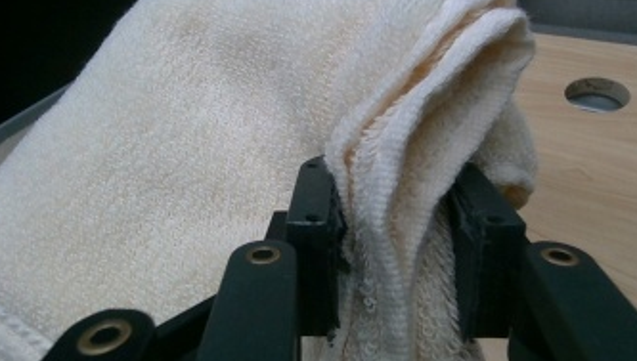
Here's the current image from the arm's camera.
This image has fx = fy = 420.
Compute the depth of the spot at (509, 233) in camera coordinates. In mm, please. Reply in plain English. The range from the camera to the spot at (509, 233) is 69 mm.
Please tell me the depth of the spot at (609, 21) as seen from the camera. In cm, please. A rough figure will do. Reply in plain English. From the lens, the spot at (609, 21) is about 130 cm away.
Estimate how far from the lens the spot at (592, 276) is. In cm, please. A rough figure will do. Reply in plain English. Relative to the camera, the spot at (592, 276) sits at a depth of 6 cm.
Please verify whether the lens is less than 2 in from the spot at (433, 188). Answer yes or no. No.
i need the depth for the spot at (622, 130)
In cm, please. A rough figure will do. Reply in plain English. Along the camera's viewing axis, the spot at (622, 130) is 30 cm out.
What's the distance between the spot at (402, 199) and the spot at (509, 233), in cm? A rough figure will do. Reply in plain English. The distance of the spot at (402, 199) from the spot at (509, 233) is about 2 cm.
